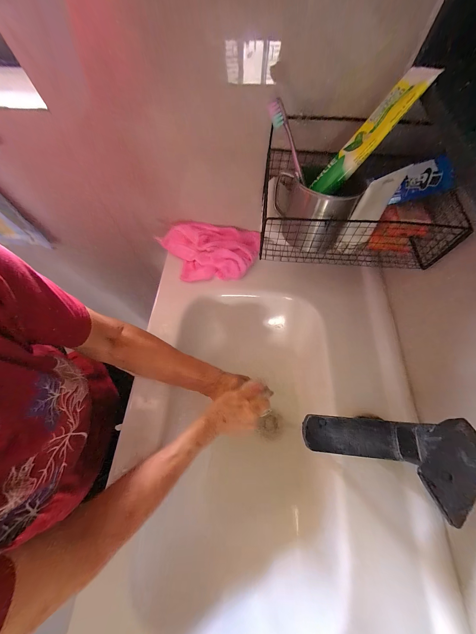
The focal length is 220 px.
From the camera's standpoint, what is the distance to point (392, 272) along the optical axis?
0.39m

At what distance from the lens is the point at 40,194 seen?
0.47 meters

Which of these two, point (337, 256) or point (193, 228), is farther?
point (193, 228)

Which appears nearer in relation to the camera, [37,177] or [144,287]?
[37,177]

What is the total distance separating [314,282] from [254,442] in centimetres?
36.5

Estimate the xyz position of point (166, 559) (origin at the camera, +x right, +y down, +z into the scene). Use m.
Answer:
(-0.113, 0.386, 0.344)

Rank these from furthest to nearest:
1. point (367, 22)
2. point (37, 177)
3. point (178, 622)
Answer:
point (37, 177), point (178, 622), point (367, 22)

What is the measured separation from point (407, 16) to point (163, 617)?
0.79 metres

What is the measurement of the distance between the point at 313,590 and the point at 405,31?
723 millimetres

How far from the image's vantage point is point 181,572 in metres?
0.33

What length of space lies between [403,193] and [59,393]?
53.9 centimetres

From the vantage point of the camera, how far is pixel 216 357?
0.52m

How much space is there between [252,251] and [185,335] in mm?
247

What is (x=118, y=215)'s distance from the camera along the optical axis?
1.710 feet

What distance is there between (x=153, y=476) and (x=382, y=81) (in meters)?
0.64

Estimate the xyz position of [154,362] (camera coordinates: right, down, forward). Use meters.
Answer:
(-0.138, 0.075, 0.355)

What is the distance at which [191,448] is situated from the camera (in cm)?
31.8

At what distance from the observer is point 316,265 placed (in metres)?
0.43

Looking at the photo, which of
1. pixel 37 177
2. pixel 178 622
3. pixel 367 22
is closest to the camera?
pixel 367 22

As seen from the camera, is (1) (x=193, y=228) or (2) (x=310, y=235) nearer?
(2) (x=310, y=235)

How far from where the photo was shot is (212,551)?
35.2 centimetres

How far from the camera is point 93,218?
52.8 cm

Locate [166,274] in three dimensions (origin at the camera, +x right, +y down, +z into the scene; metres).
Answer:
(-0.158, -0.094, 0.479)
